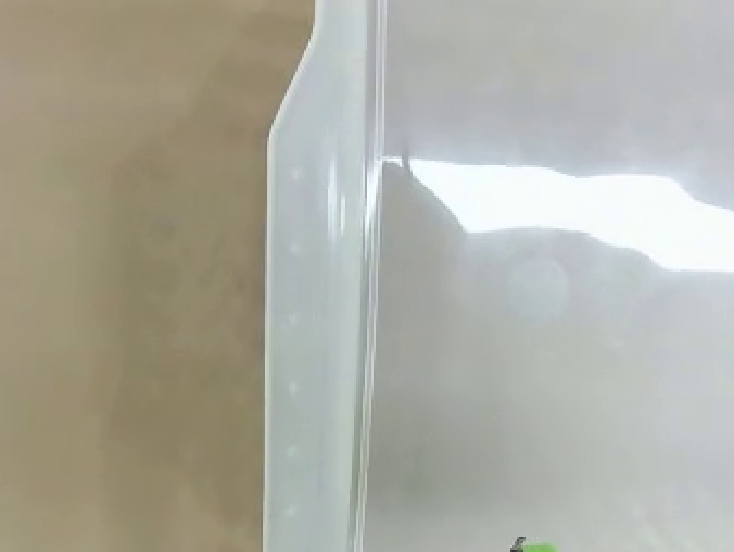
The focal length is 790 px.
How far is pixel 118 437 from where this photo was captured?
0.600 feet

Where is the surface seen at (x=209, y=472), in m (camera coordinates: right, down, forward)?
(-0.039, 0.049, 0.188)

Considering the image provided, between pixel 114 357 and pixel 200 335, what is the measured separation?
2.2cm

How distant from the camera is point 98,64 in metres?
0.17

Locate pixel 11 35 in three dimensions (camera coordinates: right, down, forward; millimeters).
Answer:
(-80, -58, 164)

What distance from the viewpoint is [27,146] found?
0.17m

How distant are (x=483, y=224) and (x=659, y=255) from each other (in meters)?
0.05

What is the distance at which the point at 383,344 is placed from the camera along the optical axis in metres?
0.19

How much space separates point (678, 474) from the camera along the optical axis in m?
0.21

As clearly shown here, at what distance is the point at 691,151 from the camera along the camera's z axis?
0.654 ft

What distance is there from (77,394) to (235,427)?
4.0 centimetres

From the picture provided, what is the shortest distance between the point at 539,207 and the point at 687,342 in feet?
0.19

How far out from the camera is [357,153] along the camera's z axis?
182mm

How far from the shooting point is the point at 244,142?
0.18 meters

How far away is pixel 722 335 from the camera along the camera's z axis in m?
0.21

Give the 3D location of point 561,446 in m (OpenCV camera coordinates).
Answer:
(0.053, 0.044, 0.204)

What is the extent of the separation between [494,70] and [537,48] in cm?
1.3

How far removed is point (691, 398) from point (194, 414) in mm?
137
